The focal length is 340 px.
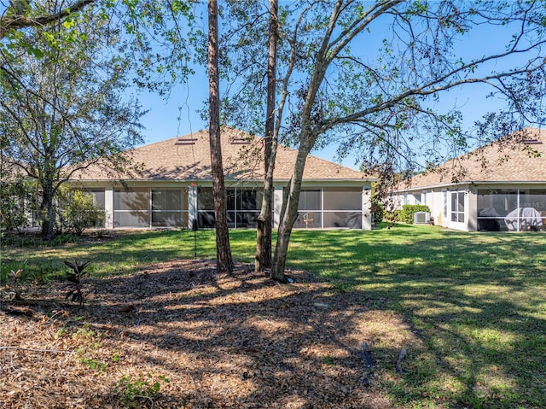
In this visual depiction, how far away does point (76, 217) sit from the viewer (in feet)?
48.1

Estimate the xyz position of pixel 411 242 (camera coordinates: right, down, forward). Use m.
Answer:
(5.45, 1.51, 13.23)

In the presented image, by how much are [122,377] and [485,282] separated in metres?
7.25

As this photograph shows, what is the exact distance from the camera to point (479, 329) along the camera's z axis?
450cm

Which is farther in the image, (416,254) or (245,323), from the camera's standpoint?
(416,254)

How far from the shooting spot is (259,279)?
6363 mm

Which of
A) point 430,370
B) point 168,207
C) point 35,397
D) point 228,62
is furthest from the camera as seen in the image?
point 168,207

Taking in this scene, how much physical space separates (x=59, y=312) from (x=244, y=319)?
2.38m

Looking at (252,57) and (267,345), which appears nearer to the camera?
(267,345)

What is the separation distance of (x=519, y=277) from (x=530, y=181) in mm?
12403

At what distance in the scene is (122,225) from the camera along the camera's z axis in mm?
18750

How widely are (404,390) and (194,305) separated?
3225 millimetres

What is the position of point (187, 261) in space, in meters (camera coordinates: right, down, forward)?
(-2.20, 1.47, 8.63)

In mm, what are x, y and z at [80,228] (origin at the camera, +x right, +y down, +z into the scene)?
(-8578, 1065, 14992)

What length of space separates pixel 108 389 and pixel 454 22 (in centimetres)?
671

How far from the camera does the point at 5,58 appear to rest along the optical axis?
13.5 feet

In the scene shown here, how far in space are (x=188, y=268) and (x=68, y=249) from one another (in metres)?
6.16

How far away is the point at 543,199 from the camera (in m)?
17.9

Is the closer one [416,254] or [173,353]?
[173,353]

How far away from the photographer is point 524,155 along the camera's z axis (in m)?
20.2

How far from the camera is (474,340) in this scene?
415 cm

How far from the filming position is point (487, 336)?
4.25m

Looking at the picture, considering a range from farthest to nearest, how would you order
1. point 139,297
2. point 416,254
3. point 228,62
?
point 416,254
point 228,62
point 139,297
